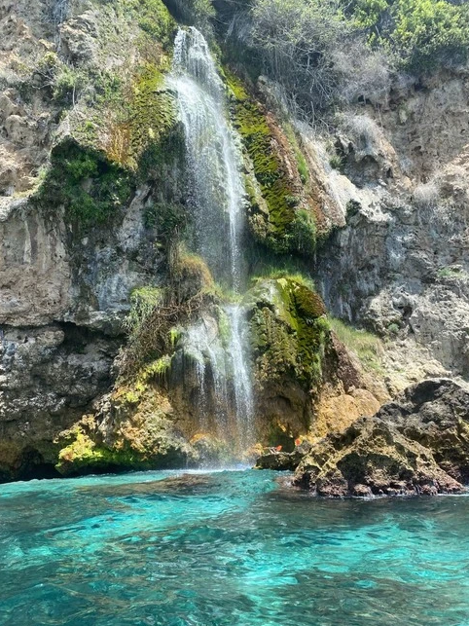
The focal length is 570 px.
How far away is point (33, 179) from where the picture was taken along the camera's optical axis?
44.1ft

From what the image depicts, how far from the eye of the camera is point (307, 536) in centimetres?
563

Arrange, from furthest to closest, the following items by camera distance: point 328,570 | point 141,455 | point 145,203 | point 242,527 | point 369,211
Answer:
point 369,211
point 145,203
point 141,455
point 242,527
point 328,570

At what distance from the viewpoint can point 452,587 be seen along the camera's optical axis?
14.1ft

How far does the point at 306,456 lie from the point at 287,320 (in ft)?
15.2

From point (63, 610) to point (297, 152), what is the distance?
14.8 metres

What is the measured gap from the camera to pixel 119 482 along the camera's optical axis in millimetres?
9740

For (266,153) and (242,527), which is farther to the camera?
(266,153)

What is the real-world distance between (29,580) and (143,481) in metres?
5.02

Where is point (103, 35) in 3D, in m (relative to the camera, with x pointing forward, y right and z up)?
(15.79, -3.62, 7.68)

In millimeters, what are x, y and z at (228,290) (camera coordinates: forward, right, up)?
(14058, -156, 550)

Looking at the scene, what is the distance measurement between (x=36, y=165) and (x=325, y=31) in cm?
1085

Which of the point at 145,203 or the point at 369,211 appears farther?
the point at 369,211

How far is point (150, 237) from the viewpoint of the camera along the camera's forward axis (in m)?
13.8

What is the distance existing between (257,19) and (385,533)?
1744 cm

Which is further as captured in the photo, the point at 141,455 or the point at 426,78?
the point at 426,78

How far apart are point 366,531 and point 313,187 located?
1210cm

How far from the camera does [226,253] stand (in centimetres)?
1450

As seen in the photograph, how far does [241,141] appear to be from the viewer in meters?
16.4

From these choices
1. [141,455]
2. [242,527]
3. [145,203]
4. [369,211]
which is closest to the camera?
[242,527]

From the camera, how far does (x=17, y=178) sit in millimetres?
13971

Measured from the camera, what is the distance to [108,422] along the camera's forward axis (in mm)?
11820

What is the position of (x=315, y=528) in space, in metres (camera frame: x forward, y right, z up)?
(5.87, 0.83, -2.20)
